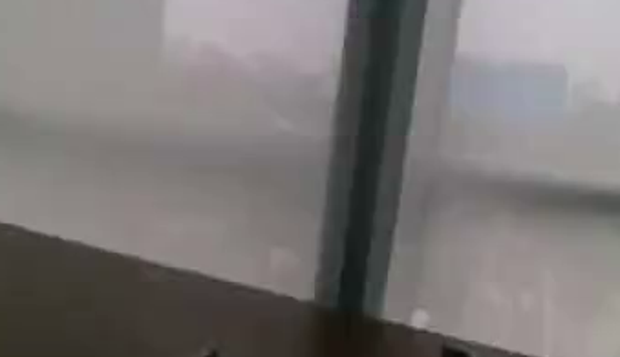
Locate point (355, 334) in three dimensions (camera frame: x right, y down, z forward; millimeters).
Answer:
(45, 155, 594)

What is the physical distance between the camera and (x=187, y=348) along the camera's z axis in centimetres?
52.3

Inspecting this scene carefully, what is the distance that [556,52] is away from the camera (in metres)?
0.751

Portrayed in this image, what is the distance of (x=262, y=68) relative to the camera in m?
0.863

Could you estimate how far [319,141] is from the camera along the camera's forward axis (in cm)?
84.9

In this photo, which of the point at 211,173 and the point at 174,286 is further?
the point at 211,173

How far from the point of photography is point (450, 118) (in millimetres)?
799

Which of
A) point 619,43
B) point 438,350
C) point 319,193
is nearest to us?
point 438,350

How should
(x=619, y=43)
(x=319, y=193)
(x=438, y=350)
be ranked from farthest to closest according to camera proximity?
(x=319, y=193) → (x=619, y=43) → (x=438, y=350)

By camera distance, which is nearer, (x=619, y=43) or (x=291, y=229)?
(x=619, y=43)

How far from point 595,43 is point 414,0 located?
225mm

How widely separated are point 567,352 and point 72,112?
81.3 centimetres

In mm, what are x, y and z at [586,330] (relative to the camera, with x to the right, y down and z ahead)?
(356, 195, 767)

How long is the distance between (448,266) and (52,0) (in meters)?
0.724

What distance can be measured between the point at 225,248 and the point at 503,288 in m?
0.402

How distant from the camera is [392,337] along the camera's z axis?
59.9 cm

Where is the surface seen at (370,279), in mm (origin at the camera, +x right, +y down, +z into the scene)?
(83, 139, 830)

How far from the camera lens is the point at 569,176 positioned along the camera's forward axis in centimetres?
75.9

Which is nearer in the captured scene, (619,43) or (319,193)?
(619,43)

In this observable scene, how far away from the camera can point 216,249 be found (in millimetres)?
913

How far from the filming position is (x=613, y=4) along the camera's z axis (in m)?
0.727

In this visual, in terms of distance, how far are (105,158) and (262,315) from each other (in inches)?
18.63

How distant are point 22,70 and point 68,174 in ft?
0.607
